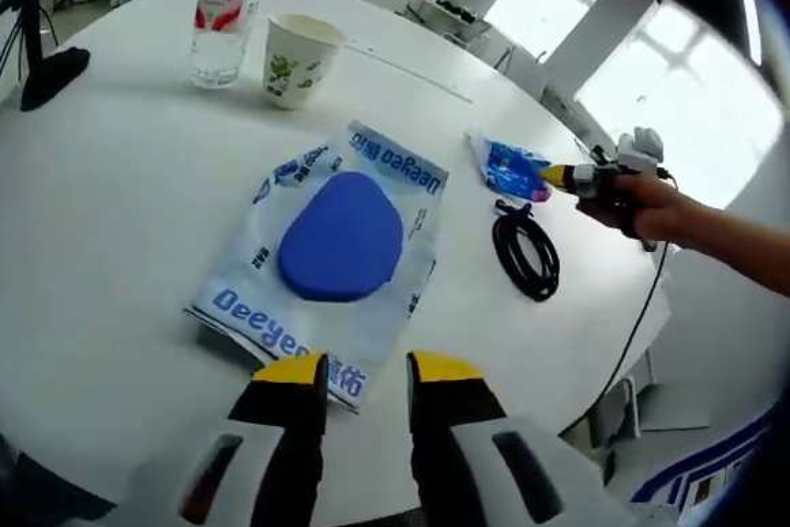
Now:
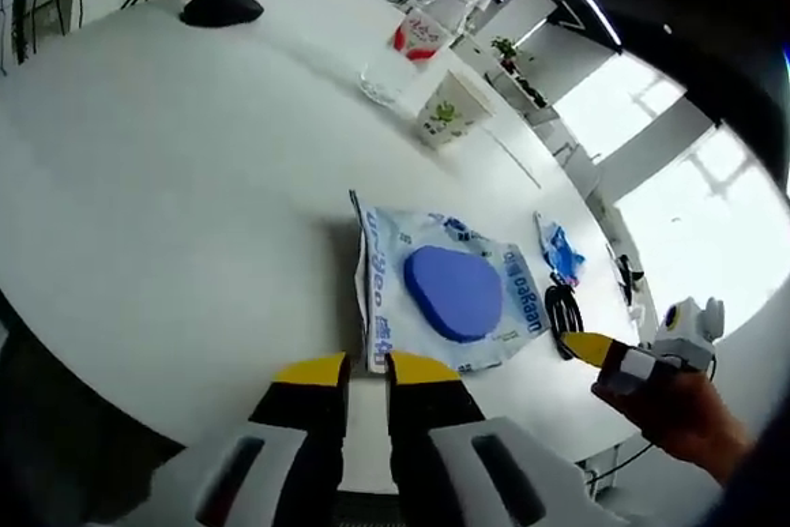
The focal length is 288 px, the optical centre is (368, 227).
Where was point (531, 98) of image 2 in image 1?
[458, 17]
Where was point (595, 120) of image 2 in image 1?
[530, 21]
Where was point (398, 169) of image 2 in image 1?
[234, 159]
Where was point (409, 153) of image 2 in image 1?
[252, 131]
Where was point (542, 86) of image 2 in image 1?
[467, 2]
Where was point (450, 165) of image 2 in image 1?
[319, 121]
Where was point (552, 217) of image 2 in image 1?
[493, 131]
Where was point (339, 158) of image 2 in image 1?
[156, 182]
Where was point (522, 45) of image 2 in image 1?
out of view
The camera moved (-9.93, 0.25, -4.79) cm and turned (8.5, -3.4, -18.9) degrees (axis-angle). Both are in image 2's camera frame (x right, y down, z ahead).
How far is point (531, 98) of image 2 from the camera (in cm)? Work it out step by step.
Same point in image 1: (458, 17)
Lens distortion: too large to triangulate
Depth ~ 288.7 cm
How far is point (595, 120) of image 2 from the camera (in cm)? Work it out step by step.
Same point in image 1: (530, 21)
Lens distortion: too large to triangulate
Depth ~ 280.8 cm
